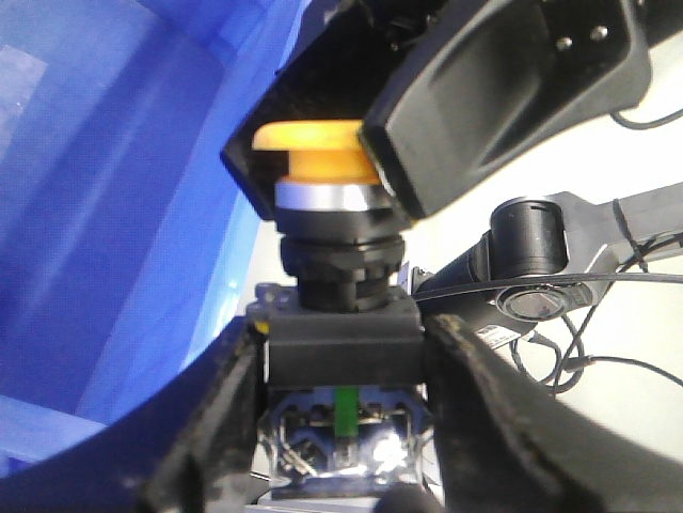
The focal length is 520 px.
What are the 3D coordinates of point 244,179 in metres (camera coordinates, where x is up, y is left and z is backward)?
(0.013, 0.023, -0.124)

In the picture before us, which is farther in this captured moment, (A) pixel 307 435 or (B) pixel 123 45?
(B) pixel 123 45

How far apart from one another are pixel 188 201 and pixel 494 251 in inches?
10.26

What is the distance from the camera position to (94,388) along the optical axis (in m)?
0.31

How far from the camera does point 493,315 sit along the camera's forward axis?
1.563ft

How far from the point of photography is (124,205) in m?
0.39

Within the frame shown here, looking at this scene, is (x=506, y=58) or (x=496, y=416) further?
(x=506, y=58)

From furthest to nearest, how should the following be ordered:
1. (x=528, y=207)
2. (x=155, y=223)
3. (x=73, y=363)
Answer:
(x=528, y=207)
(x=155, y=223)
(x=73, y=363)

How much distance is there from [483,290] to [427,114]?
1.254 feet

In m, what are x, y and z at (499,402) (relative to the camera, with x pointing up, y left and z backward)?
(-0.025, -0.023, -0.077)

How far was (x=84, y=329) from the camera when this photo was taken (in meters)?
0.34

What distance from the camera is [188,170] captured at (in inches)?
16.77

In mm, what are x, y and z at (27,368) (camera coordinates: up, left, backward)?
(-79, 183, -307)

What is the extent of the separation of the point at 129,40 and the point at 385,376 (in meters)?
0.46

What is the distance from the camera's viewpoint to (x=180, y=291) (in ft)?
0.85

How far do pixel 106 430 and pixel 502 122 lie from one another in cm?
8.9

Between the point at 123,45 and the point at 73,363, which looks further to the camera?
the point at 123,45

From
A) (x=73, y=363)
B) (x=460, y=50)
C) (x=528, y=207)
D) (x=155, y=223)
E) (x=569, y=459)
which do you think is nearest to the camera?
(x=569, y=459)

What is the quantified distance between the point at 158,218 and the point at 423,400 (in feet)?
1.11

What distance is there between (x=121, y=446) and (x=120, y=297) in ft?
1.04

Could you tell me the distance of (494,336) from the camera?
0.51 m

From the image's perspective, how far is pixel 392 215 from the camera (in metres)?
0.10

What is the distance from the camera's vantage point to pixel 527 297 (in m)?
0.43
